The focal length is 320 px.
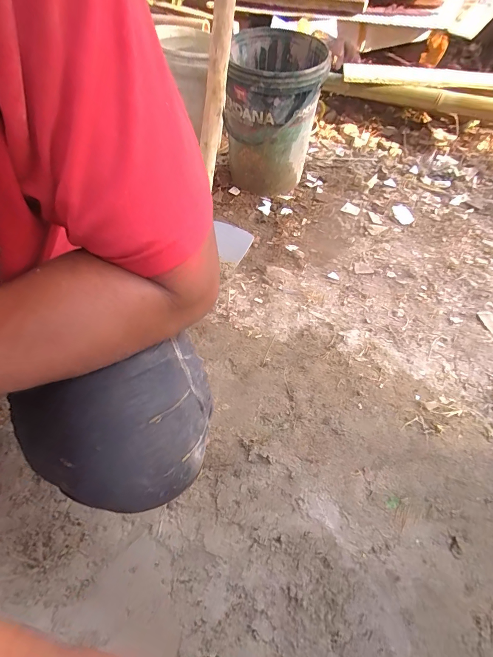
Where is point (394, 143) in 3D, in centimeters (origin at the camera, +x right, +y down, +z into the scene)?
(61.0, -76.1, 133.1)

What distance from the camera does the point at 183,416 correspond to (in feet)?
0.838

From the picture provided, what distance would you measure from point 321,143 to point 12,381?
147.6 cm

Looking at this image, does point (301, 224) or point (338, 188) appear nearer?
point (301, 224)

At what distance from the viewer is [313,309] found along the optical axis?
0.832 metres

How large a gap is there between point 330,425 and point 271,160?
0.812m

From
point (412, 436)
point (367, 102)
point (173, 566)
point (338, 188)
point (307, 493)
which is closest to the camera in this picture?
point (173, 566)

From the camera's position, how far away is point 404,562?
50.5 centimetres

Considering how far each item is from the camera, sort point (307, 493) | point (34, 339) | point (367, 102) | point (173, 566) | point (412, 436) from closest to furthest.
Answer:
point (34, 339) → point (173, 566) → point (307, 493) → point (412, 436) → point (367, 102)

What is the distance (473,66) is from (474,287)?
123.7cm

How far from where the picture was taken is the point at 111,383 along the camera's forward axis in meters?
0.235

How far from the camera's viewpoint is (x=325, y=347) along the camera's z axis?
75.1cm

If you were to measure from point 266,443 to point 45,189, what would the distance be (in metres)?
0.536

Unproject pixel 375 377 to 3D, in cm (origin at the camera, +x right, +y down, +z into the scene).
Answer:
(28.1, 10.6, 70.0)

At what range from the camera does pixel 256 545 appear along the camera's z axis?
1.680 feet

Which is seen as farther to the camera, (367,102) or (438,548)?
(367,102)

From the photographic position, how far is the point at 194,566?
495 mm

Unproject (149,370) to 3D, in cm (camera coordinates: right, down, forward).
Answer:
(-7.6, 3.3, 25.4)

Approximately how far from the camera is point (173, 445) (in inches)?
9.68

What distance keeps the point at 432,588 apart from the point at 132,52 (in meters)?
0.709

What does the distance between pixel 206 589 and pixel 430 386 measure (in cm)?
56.5

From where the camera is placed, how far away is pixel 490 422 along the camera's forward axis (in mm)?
644

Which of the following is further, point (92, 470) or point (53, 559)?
point (53, 559)
